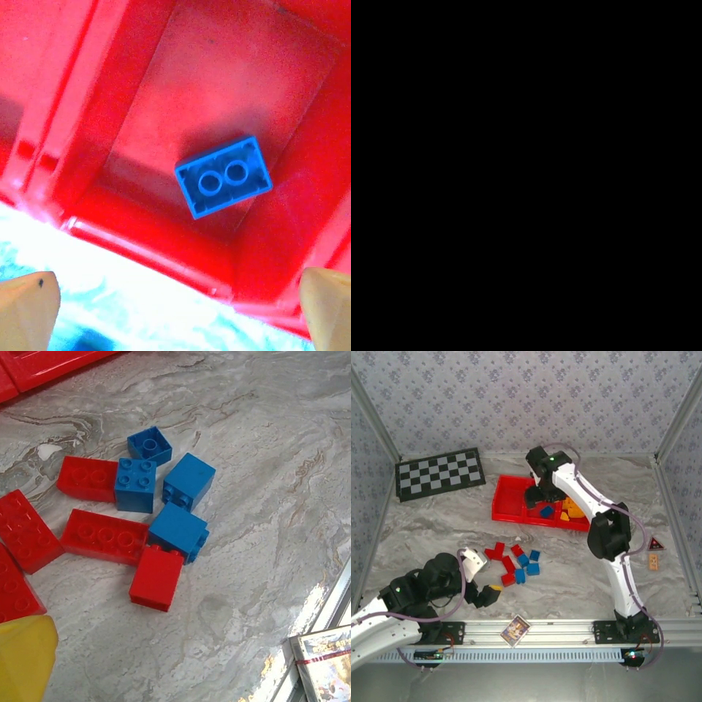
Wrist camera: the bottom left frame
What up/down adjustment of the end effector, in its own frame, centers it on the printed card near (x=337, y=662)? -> 5.2 inches down.
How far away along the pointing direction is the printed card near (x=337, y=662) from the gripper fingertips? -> About 3.9 inches.
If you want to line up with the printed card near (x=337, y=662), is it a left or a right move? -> Right.
